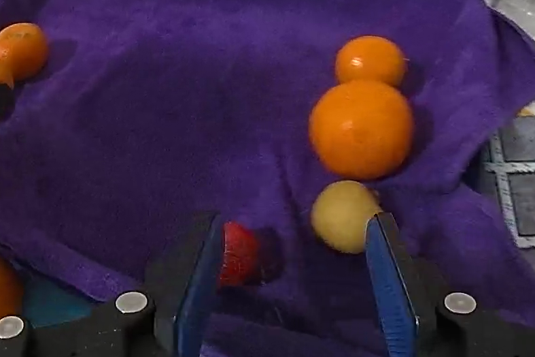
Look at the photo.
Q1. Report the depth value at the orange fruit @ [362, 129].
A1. roughly 15.6 cm

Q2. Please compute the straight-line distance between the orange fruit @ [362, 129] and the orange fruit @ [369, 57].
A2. roughly 4.8 cm

